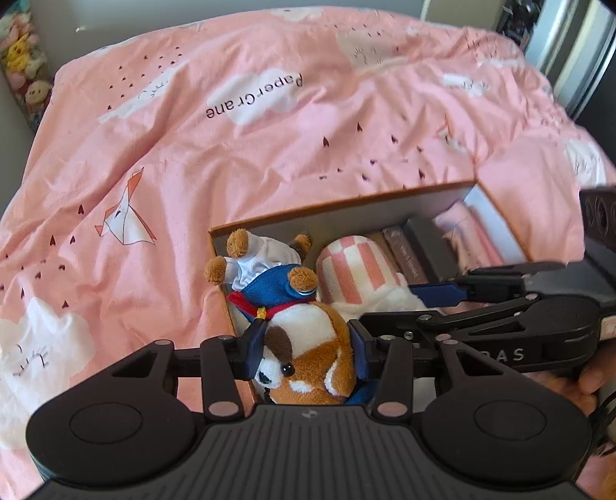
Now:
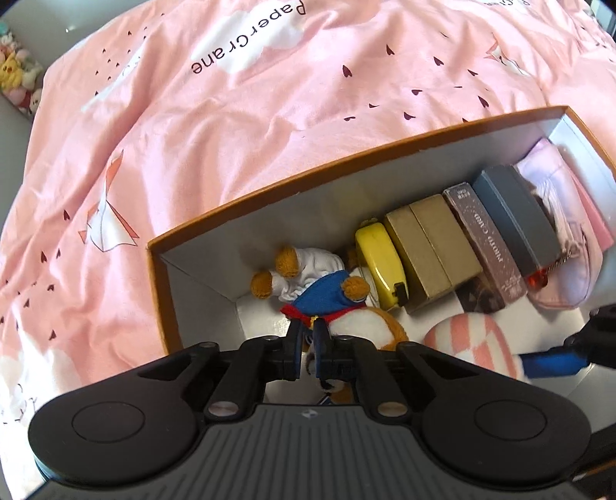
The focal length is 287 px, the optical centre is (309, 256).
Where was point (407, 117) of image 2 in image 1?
[364, 178]
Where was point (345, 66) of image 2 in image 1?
[325, 137]
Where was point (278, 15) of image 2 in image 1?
[281, 84]
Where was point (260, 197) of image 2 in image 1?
[279, 217]
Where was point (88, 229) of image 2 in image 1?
[104, 225]
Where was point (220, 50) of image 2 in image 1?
[230, 102]
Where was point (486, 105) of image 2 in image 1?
[422, 176]
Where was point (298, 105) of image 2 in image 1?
[286, 162]
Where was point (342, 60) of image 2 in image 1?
[323, 132]
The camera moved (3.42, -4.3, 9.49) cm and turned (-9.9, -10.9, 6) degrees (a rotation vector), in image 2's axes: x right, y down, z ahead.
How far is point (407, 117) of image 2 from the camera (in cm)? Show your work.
Same point in image 1: (364, 178)
Lens distortion: too large to triangulate
Depth by eye ~ 23.2 cm
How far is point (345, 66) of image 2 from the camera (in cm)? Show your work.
Same point in image 1: (325, 137)
Lens distortion: too large to triangulate
Depth by eye ~ 24.9 cm
